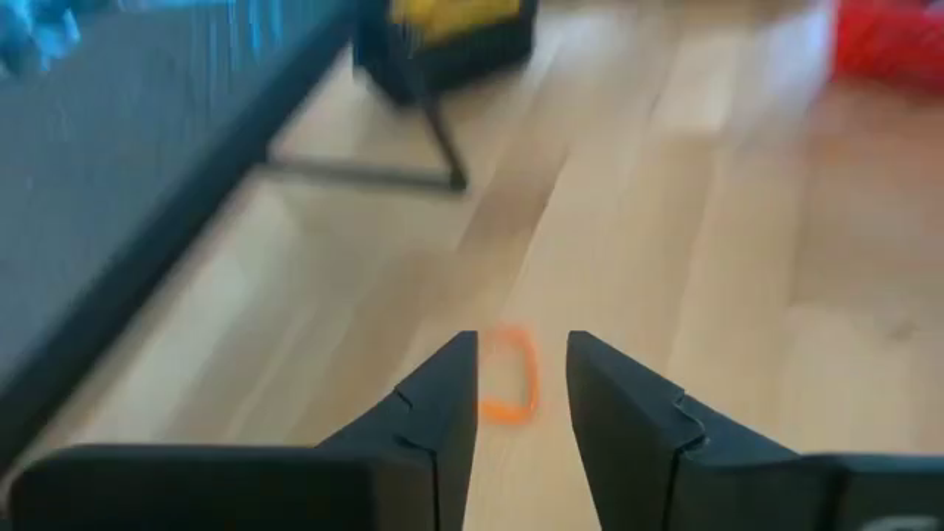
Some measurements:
1. Where along the depth axis is the red basket near column 890, row 31, counting from the camera?
[A] 55.1 centimeters
[B] 258.6 centimeters
[C] 25.5 centimeters
[D] 119.4 centimeters
C
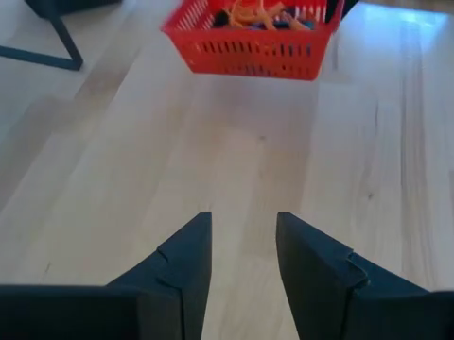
2. Where along the depth axis is the red basket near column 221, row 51, counting from the camera?
[A] 52.3 centimeters
[B] 27.0 centimeters
B
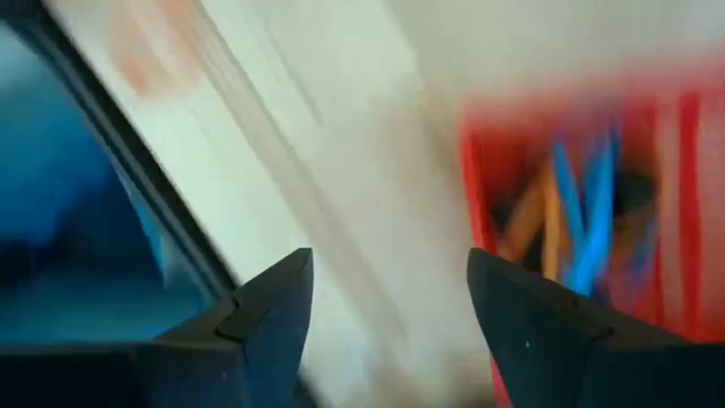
3. Where along the depth axis is the red basket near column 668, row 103, counting from the camera?
[A] 10.0 centimeters
[B] 18.6 centimeters
B
